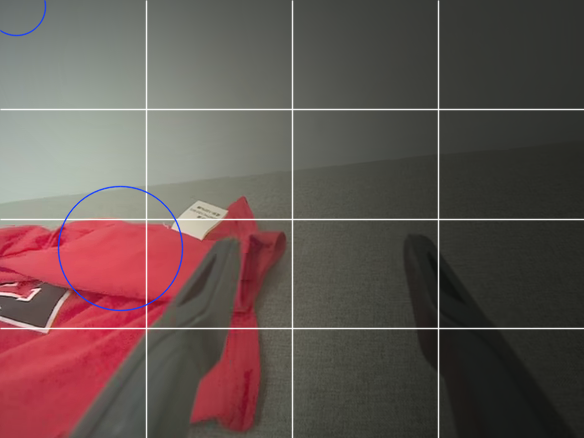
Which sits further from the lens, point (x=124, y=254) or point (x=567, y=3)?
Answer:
Point (x=567, y=3), by depth.
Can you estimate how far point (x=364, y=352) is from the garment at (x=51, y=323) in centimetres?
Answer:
About 19.5 cm apart.
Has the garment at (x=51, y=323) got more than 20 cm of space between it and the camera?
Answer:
Yes
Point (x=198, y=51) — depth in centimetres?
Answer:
Its depth is about 58.6 cm.
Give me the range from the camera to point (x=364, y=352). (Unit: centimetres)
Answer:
The camera is 20.8 cm from point (x=364, y=352).
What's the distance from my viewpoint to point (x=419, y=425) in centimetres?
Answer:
16.9 cm from the camera.
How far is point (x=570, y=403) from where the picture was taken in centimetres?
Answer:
Its depth is about 16.0 cm.
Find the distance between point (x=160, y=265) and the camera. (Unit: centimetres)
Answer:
Point (x=160, y=265) sits about 25.6 cm away.
